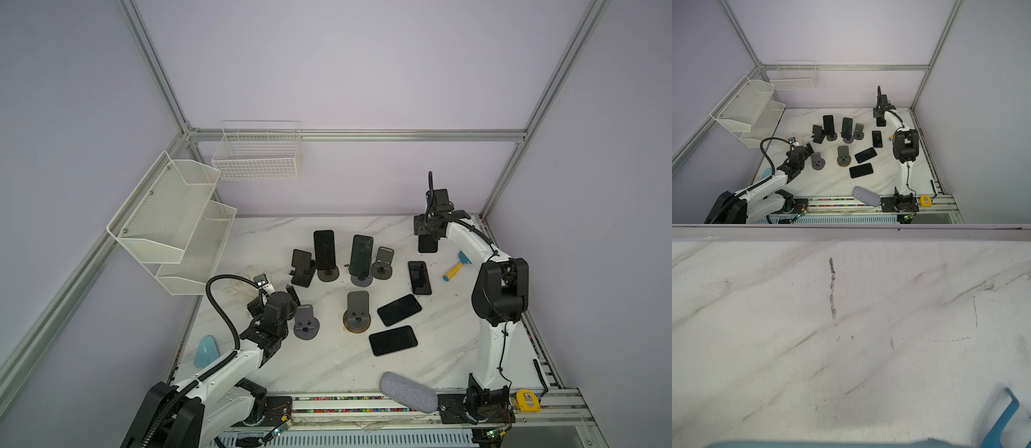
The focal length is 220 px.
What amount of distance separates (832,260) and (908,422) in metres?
0.190

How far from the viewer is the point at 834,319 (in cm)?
24.9

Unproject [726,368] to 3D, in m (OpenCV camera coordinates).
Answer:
(-0.129, 0.030, 0.222)

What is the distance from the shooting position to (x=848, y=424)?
229 millimetres

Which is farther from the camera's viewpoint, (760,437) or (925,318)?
(925,318)

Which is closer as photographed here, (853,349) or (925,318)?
(853,349)

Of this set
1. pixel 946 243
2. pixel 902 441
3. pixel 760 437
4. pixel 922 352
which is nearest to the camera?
pixel 760 437

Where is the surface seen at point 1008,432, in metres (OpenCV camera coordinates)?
(0.166, 0.096, 0.252)

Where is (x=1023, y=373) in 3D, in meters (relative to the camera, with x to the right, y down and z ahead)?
(0.197, 0.039, 0.270)

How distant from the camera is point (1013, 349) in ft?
0.899

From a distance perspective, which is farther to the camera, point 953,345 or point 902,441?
point 953,345

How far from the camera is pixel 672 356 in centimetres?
21.6

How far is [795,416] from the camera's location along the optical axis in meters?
0.223

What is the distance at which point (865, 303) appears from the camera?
0.258m

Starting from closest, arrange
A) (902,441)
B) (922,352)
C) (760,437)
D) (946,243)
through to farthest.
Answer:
(760,437) → (902,441) → (922,352) → (946,243)

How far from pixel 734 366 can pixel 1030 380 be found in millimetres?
328

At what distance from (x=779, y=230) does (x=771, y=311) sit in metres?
0.102

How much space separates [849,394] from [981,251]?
0.792ft

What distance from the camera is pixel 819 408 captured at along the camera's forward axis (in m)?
0.228

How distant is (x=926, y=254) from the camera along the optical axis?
28.4 centimetres

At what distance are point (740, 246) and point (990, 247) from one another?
31.7 centimetres

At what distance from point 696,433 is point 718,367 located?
0.060 m

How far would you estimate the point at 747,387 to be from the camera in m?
0.221
